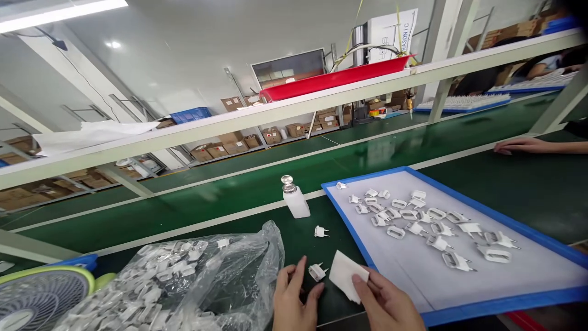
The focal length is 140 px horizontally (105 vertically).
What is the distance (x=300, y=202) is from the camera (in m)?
0.446

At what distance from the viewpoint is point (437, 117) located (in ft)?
3.151

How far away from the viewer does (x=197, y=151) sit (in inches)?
130.41

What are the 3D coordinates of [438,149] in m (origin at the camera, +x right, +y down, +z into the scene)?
(1.274, -0.171, 1.242)

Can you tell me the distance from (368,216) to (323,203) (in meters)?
0.153

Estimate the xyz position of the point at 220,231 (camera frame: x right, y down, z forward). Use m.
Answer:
(-0.265, 0.330, 0.535)

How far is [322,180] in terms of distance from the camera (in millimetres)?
1441

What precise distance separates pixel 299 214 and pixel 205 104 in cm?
353.0

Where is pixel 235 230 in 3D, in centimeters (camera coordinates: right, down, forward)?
(-20.7, 32.4, 53.0)

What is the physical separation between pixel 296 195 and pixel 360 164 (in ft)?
5.870

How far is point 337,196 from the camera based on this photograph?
52.7 cm

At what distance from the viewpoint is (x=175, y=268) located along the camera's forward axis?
400 millimetres

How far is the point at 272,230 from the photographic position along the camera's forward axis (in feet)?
1.198

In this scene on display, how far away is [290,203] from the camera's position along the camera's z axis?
438mm

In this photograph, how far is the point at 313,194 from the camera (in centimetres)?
55.4
